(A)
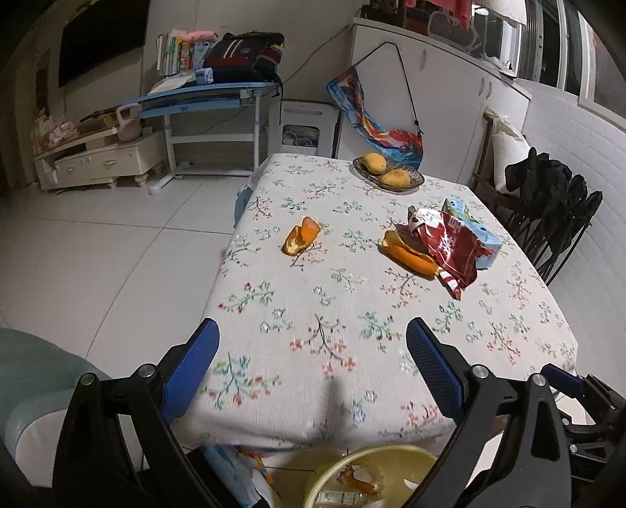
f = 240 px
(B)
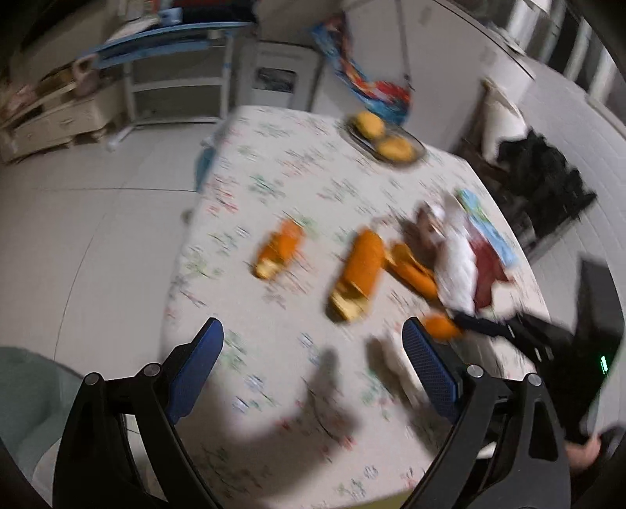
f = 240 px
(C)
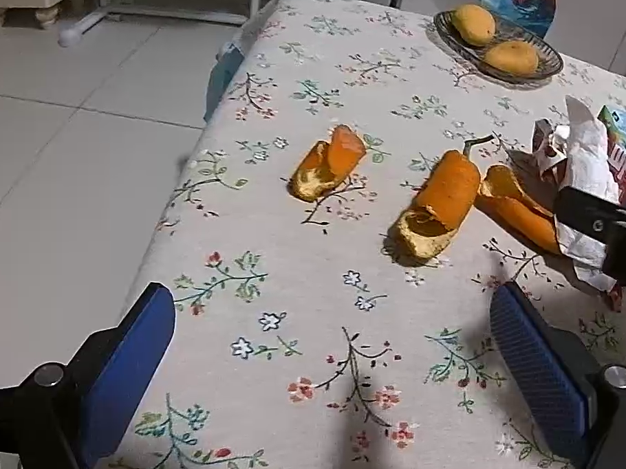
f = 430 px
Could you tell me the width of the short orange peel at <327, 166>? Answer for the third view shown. about 0.026 metres
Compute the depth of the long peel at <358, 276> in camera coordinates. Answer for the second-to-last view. about 0.178 metres
